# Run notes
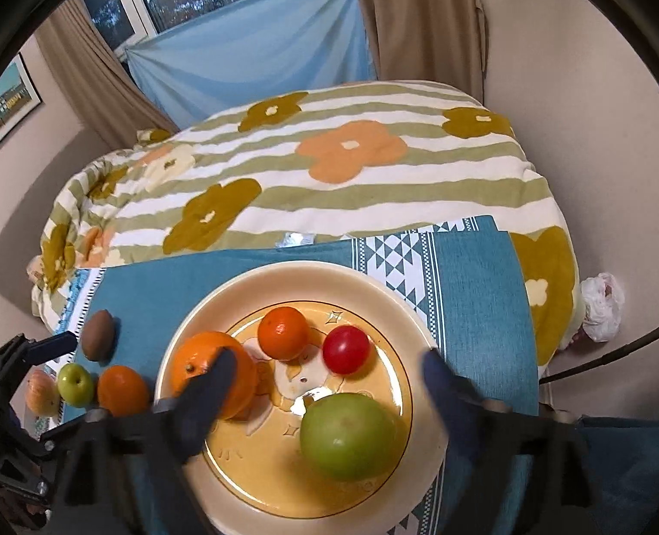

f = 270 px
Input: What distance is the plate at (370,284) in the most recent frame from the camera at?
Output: 16.7 cm
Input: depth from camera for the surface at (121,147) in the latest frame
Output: 120.2 cm
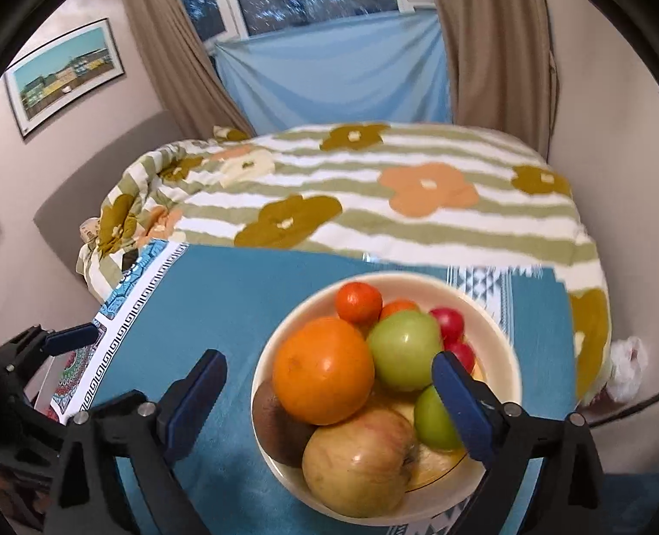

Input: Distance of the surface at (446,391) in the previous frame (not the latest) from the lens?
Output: 8.0 cm
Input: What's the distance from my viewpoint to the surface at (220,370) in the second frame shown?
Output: 10.3 cm
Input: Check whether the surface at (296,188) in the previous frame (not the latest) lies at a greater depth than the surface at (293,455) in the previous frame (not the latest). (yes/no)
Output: yes
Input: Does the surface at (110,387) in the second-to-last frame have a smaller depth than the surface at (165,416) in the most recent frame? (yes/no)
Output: no
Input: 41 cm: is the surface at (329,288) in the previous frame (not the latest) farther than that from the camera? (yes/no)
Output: no
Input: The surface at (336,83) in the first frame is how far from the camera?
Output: 112.9 cm
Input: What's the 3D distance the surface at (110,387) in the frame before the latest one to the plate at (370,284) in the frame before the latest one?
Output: 22.9 cm
